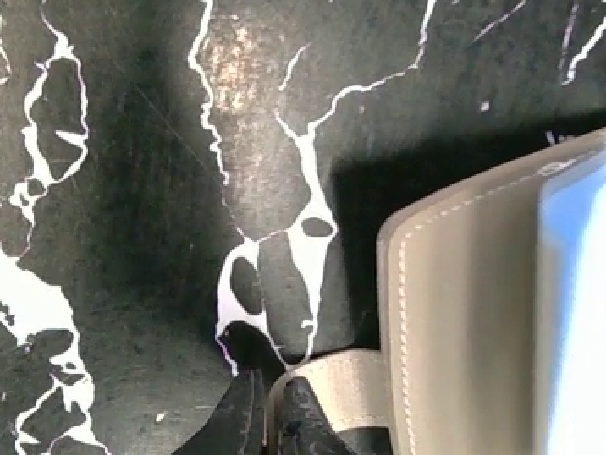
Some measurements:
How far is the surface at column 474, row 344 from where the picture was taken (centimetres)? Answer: Looks like 14.7 cm.
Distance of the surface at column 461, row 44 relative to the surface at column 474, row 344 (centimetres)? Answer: Best guess: 6.3 cm.
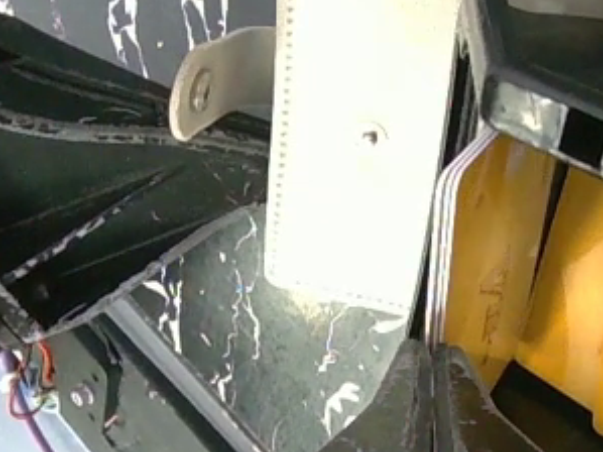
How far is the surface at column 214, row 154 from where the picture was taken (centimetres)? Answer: Looks like 20.5 cm.
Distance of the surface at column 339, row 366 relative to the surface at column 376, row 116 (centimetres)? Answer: Best guess: 14.0 cm.
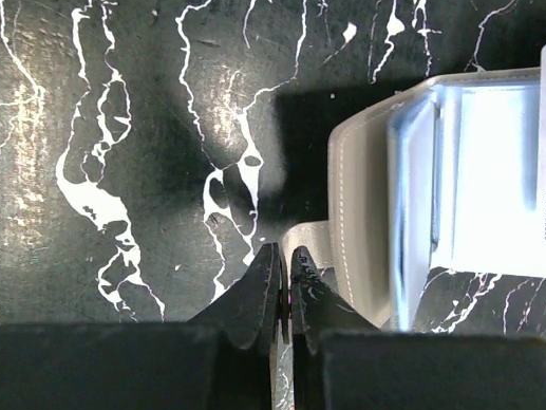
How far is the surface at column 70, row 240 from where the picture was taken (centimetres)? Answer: Looks like 16.5 cm.
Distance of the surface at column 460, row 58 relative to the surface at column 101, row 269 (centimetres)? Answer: Best guess: 18.4 cm.
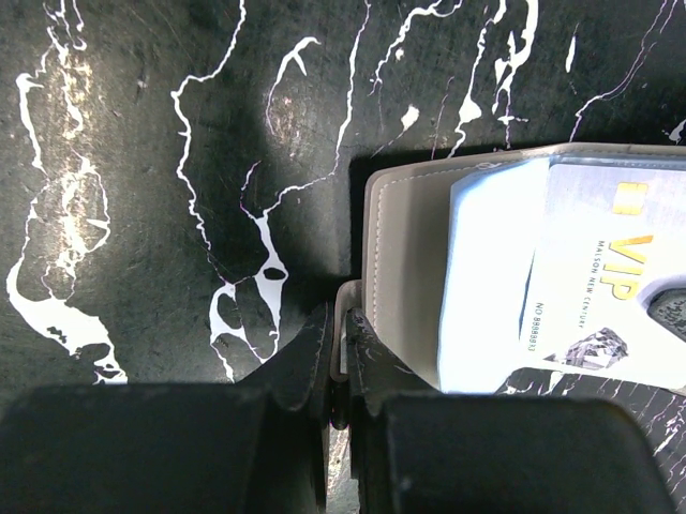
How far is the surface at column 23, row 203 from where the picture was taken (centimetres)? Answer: Looks like 10.7 cm.
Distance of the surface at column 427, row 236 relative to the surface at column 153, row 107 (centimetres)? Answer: Best guess: 9.2 cm.
